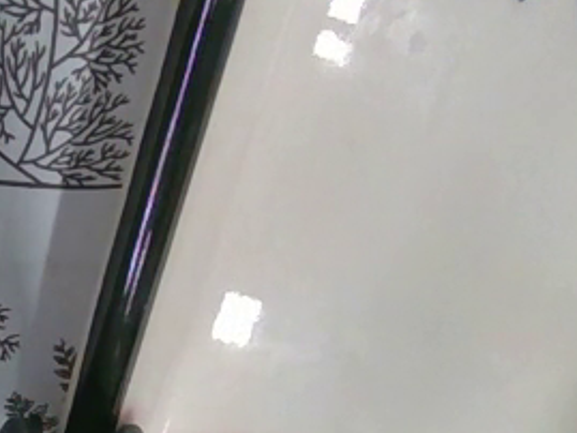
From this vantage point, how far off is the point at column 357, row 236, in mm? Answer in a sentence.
The point at column 357, row 236 sits 155 mm from the camera.
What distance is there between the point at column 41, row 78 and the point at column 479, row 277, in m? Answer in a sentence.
The vector from the point at column 41, row 78 to the point at column 479, row 277 has a length of 0.084 m.
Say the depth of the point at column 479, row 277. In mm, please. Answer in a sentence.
Seen from the camera, the point at column 479, row 277 lies at a depth of 170 mm.
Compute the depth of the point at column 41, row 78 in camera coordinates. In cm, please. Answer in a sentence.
The point at column 41, row 78 appears at a camera distance of 12.8 cm.
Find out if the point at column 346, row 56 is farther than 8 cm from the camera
Yes.
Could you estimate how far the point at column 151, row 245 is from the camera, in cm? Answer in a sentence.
Measured from the camera, the point at column 151, row 245 is 13.8 cm away.
